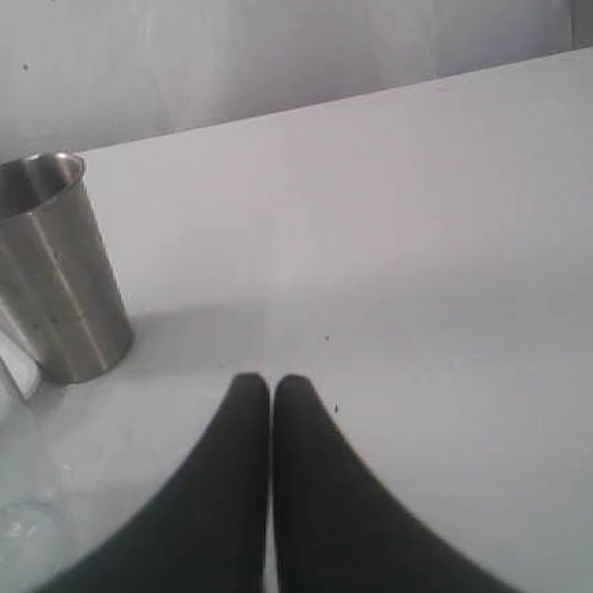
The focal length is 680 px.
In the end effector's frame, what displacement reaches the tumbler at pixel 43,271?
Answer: 0.128 m left, 0.073 m down and 0.279 m forward.
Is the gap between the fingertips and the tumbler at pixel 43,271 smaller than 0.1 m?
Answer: No.
